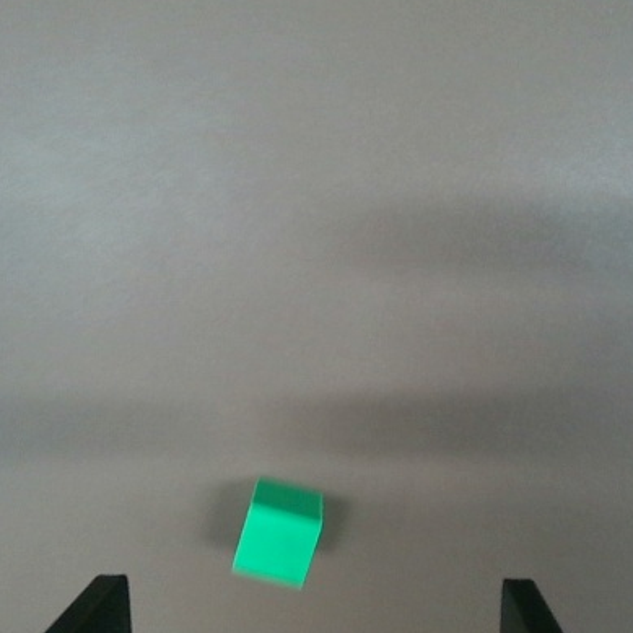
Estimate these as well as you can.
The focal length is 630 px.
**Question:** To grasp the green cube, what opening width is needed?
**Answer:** about 0.035m

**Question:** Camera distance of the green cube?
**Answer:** about 0.298m

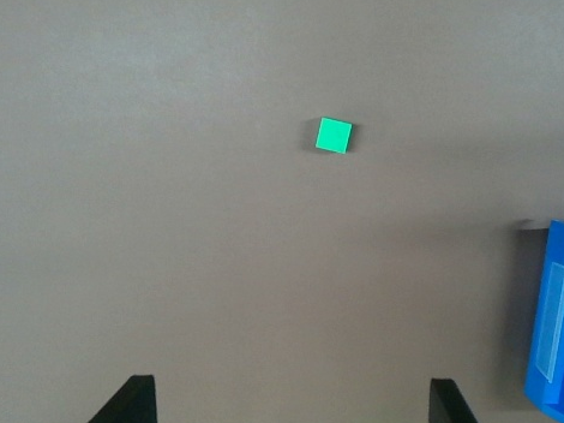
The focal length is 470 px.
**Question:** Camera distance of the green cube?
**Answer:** about 0.548m

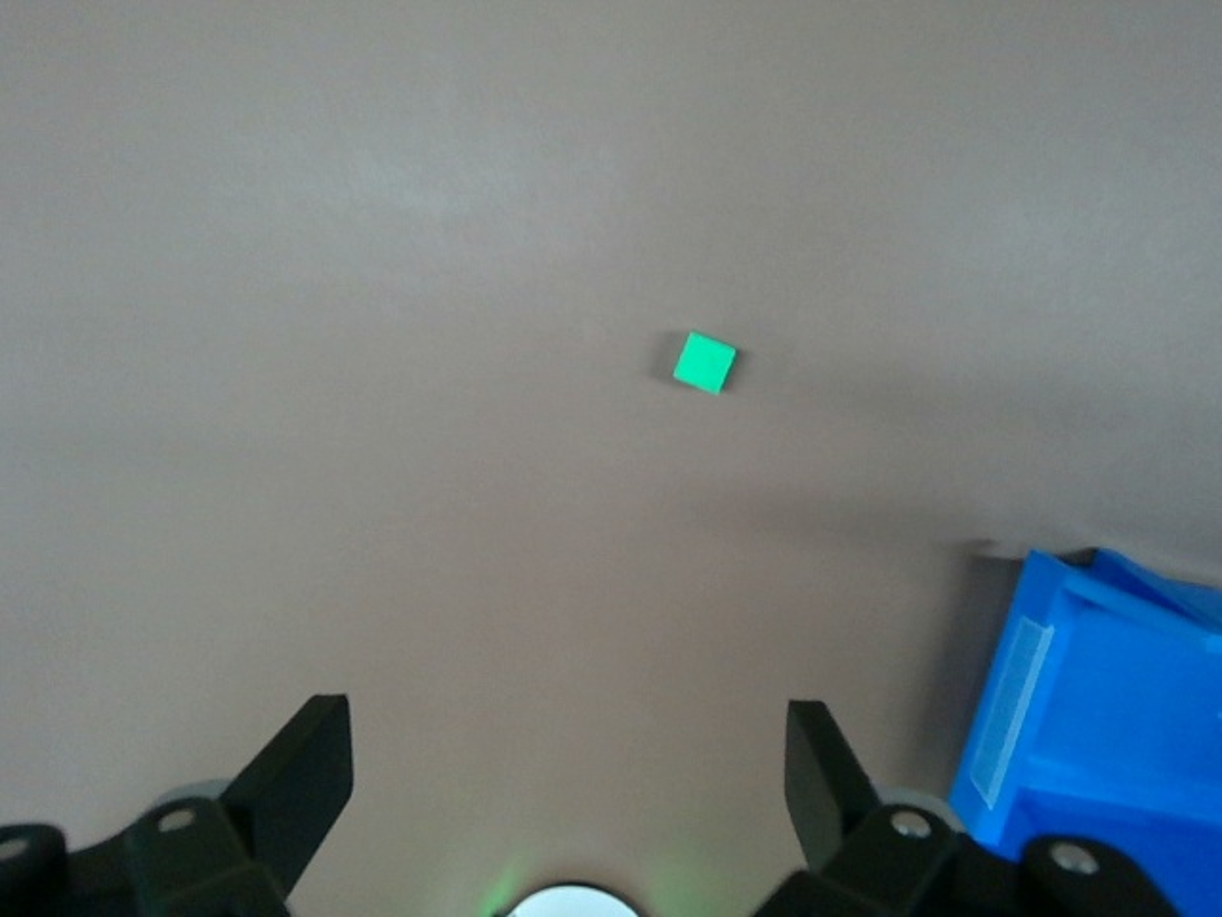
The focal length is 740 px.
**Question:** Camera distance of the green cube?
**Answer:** about 0.552m

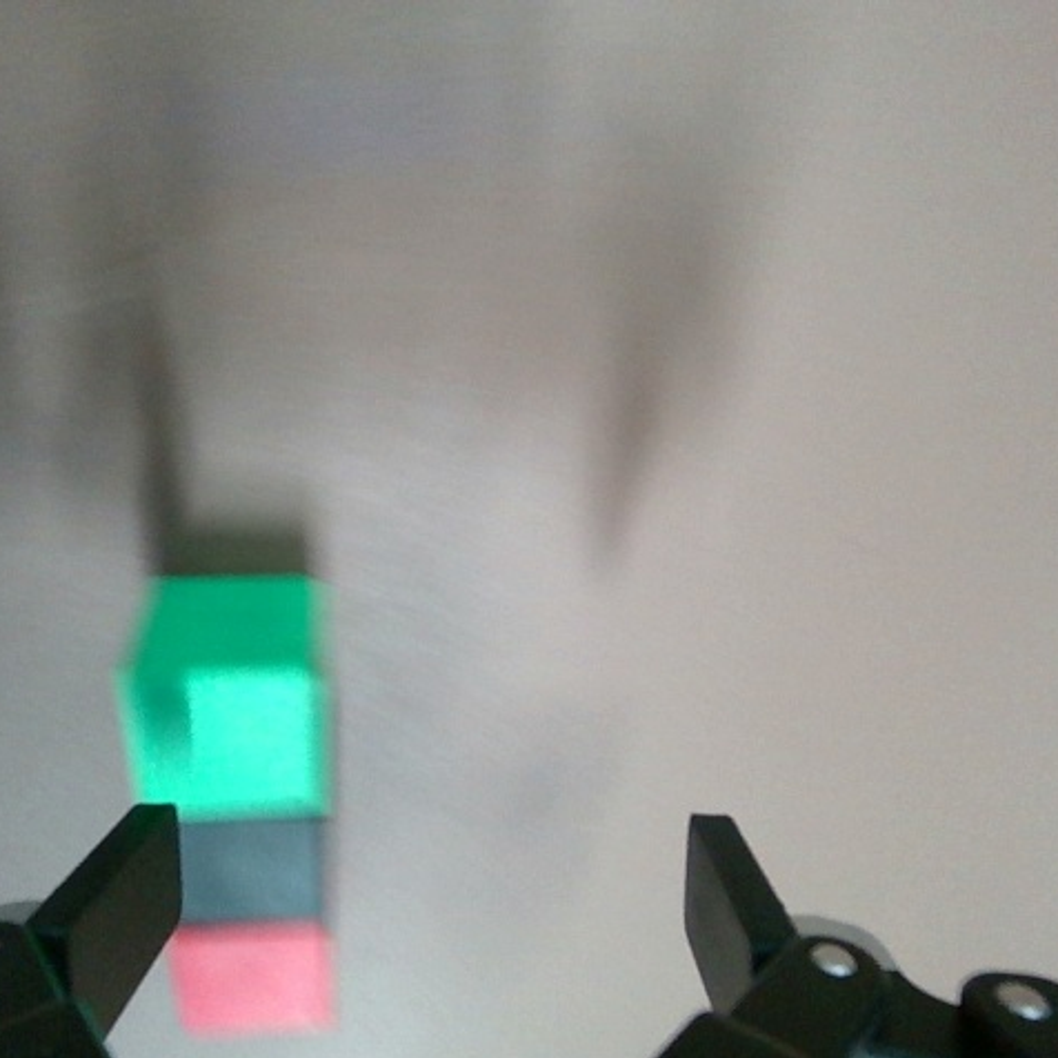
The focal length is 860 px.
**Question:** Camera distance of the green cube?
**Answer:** about 0.155m

